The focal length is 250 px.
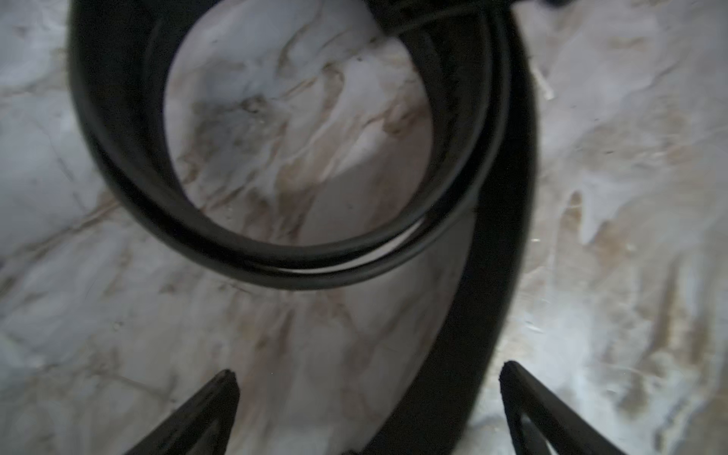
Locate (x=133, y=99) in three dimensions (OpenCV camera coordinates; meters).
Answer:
(-0.084, -0.048, 0.095)

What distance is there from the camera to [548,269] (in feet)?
0.358

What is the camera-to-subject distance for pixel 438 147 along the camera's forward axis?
105 mm

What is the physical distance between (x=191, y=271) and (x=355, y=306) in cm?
6.9

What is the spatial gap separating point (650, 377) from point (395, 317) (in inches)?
4.37

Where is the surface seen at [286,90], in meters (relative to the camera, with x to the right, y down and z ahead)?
(-0.031, -0.059, 0.109)

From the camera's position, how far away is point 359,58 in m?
0.111

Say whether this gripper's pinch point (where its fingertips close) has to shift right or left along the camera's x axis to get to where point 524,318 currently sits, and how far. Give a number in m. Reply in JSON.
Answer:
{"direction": "right", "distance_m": 0.070}

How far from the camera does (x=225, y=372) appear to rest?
91mm

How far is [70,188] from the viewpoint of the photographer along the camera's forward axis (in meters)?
0.106

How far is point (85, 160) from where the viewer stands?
0.106 meters

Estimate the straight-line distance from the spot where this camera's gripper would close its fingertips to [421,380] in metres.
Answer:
0.026

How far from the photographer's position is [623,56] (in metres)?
0.116

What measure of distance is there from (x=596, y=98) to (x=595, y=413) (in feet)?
0.419

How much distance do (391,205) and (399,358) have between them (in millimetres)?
59

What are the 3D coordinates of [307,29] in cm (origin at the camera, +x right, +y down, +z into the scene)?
(-2.2, -8.4, 11.1)

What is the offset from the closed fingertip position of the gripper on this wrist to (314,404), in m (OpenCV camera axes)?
(-0.018, 0.013, 0.008)

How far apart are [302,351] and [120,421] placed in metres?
0.077

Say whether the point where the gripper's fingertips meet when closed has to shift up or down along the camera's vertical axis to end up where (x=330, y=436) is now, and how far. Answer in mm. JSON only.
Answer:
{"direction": "down", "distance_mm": 25}

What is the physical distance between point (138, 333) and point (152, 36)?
0.369 feet

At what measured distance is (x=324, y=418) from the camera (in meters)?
0.103

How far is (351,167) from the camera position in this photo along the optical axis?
0.109m
